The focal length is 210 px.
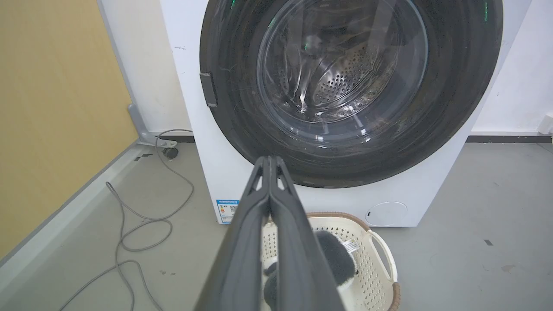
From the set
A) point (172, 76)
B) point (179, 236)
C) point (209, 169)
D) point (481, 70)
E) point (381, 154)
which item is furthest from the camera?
point (172, 76)

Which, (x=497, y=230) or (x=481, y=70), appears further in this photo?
(x=497, y=230)

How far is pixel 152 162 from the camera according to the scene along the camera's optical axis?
102.8 cm

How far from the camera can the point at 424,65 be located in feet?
1.207

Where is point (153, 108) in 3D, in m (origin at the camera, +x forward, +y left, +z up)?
(1.043, 0.602, 0.213)

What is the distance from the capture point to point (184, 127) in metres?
1.093

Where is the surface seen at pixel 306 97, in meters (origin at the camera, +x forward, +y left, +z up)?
(0.462, -0.071, 0.116)

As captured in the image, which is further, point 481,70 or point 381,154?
point 381,154

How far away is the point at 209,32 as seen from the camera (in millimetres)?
334

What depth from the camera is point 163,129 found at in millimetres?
1111

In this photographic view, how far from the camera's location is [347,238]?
1.701ft

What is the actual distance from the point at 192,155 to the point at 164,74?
396mm

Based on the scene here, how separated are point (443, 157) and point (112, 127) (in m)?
1.170

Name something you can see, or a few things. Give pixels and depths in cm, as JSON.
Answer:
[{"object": "yellow panel", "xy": [52, 107], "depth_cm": 65.0}, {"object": "door", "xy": [345, 78], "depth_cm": 43.6}]

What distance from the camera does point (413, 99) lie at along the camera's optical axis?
1.295 feet

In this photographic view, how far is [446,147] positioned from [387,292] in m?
0.332

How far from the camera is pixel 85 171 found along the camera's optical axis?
2.568 ft

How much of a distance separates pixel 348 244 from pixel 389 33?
45.1 cm
